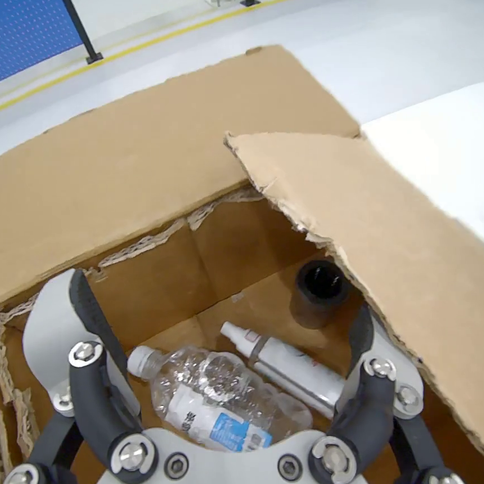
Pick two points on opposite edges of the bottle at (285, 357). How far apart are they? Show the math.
Physical size ≈ 3.7 cm
Edge pixels: (271, 380), (293, 346)
Size in pixels = √((293 - 271)² + (380 - 346)²) = 40 px
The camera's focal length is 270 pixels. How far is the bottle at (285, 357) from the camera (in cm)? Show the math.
Distance from the camera = focal length · physical size / size in pixels = 270 · 3.7 / 40 = 25.0 cm
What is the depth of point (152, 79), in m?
1.800
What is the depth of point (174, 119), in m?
0.216
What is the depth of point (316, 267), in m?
0.254
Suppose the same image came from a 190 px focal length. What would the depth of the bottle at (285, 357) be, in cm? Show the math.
Distance from the camera = focal length · physical size / size in pixels = 190 · 3.7 / 40 = 17.6 cm
